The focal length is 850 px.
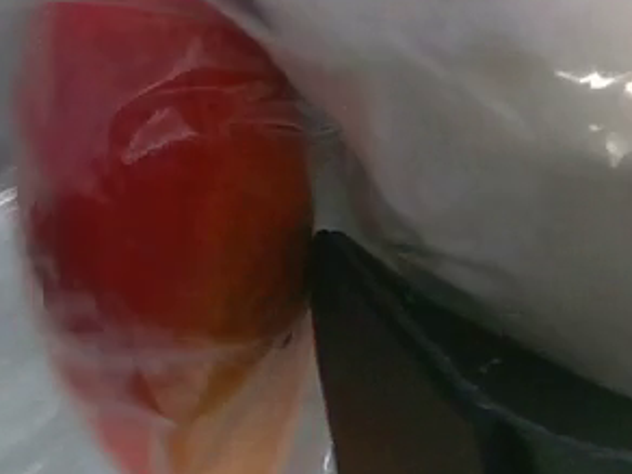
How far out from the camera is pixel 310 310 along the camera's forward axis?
153 millimetres

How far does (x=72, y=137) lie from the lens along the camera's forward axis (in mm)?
134

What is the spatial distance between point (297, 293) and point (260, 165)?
2.5cm

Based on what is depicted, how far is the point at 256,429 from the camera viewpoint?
15.5 centimetres

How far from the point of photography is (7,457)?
202mm

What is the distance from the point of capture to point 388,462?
0.330ft

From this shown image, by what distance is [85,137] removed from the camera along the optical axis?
13.3 cm

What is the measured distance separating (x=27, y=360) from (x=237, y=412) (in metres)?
0.067

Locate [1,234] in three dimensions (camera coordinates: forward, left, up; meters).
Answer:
(0.176, 0.068, 0.000)

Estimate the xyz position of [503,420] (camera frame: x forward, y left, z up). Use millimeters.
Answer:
(76, -15, -15)

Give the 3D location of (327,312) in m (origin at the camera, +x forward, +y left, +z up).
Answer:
(0.138, -0.001, -0.012)

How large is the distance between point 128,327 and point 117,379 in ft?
0.034

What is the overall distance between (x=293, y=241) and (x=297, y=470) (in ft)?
0.314

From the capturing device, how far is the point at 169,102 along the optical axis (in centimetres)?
13.3

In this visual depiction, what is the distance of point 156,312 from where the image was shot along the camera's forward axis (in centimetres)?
13.7

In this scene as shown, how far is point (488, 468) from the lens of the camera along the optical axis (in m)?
0.071
